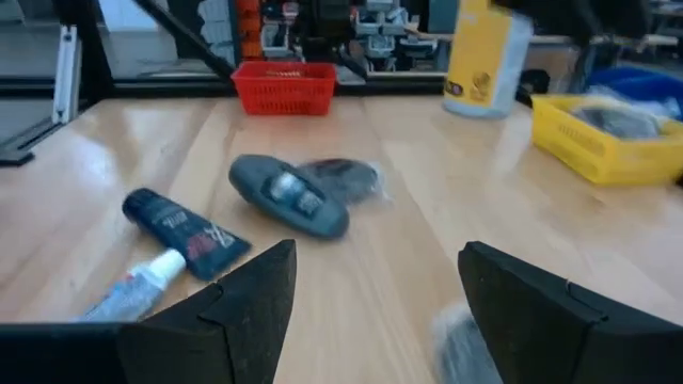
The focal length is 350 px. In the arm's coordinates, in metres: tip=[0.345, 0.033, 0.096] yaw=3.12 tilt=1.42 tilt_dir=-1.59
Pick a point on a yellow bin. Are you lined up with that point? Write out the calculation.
Yellow bin: at (613, 160)
Spot straight below the gripper: below the image
Gap right in the image ≈ 0.261 m
Gap up in the image ≈ 0.235 m
Image right, in the arm's axes = (cos(yaw), sin(yaw)) = (cos(3.12), sin(3.12)) = (-1.000, 0.022)
Image up, in the arm's axes = (-sin(yaw), cos(yaw)) = (-0.022, -1.000)
Move = gap right × image right + gap up × image up = 0.261 × (-1.000, 0.022) + 0.235 × (-0.022, -1.000) = (-0.266, -0.229) m
Target = tip + move = (0.345, 0.033) + (-0.266, -0.229) = (0.079, -0.196) m
Distance to move = √((-0.266)² + (-0.229)²) = 0.351 m
Lined up (within 0.02 m)? 0.351 ≥ 0.02, so no
